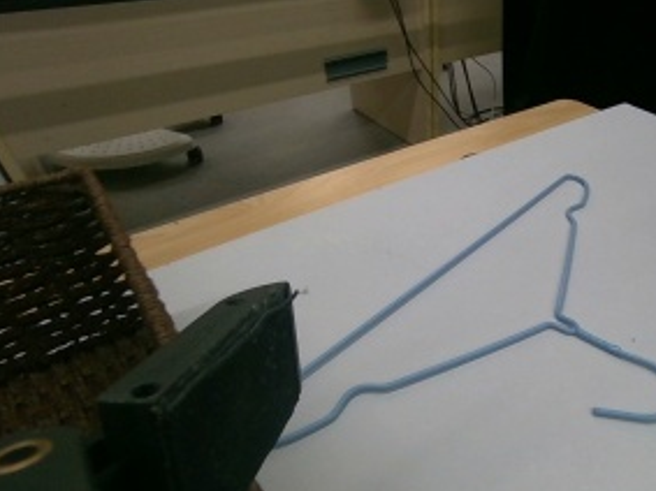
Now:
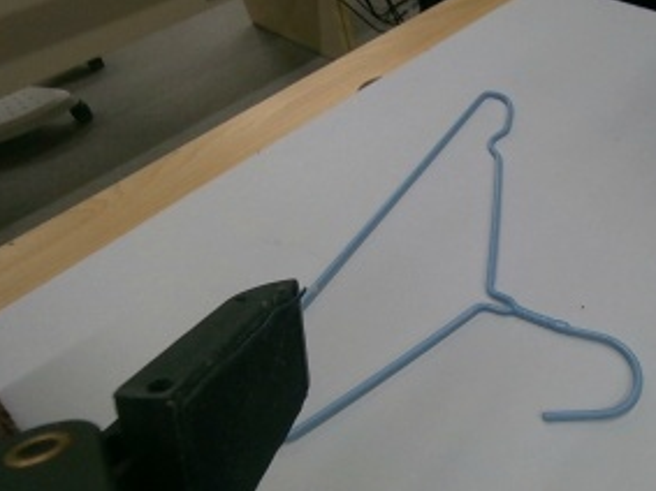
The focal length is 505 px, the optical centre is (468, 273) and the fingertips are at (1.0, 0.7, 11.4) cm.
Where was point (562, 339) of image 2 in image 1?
[614, 359]
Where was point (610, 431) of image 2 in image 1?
[649, 433]
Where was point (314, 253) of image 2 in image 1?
[417, 265]
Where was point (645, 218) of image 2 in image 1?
out of view
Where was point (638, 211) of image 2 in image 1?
out of view
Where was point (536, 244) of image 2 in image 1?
[599, 288]
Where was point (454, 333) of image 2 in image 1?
[523, 341]
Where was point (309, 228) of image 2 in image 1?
[414, 247]
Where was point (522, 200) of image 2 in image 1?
[591, 256]
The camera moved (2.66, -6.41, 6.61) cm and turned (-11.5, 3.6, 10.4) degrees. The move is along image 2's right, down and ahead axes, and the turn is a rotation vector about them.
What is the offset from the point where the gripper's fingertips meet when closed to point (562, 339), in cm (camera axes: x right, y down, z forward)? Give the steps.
Same point in image 1: (614, 359)
Lens distortion: small
With the camera's turn undone = (614, 359) rotated by (11.5, -3.6, -10.4) degrees = (583, 233)
Shift in y = 233 - 339 = -106 px
Pixels from centre = 233 - 273 = -40 px
Depth = (focal length × move down - pixels from centre × move ahead) / shift = (505 × (-6.41) - (-40) × 6.61) / (-106) = (-3237.05 - (-264.4)) / (-106) = -2972.65 / (-106) = 28.0 cm
Right of the camera = (x - centre x) × depth / focal length = (562 - 468) × 28.0 / 505 = 5.2 cm
Down from the camera = (y - centre y) × depth / focal length = (339 - 273) × 28.0 / 505 = 3.7 cm
From the fingertips = (right, down, depth) - fingertips = (5.2, 3.7, 28.0) - (1.0, 0.7, 11.4) = (4.2, 3.0, 16.6) cm
Between the fingers? no
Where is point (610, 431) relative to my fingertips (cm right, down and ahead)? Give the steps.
Same point in image 1: (649, 433)
Lens distortion: small
With the camera's turn undone = (649, 433) rotated by (11.5, -3.6, -10.4) degrees = (624, 295)
Shift in y = 295 - 431 = -136 px
Pixels from centre = 295 - 273 = 22 px
Depth = (focal length × move down - pixels from centre × move ahead) / shift = (505 × (-6.41) - 22 × 6.61) / (-136) = (-3237.05 - 145.42) / (-136) = -3382.47 / (-136) = 24.9 cm
Right of the camera = (x - centre x) × depth / focal length = (610 - 468) × 24.9 / 505 = 7.0 cm
Down from the camera = (y - centre y) × depth / focal length = (431 - 273) × 24.9 / 505 = 7.8 cm
From the fingertips = (right, down, depth) - fingertips = (7.0, 7.8, 24.9) - (1.0, 0.7, 11.4) = (6.0, 7.1, 13.5) cm
Between the fingers? no
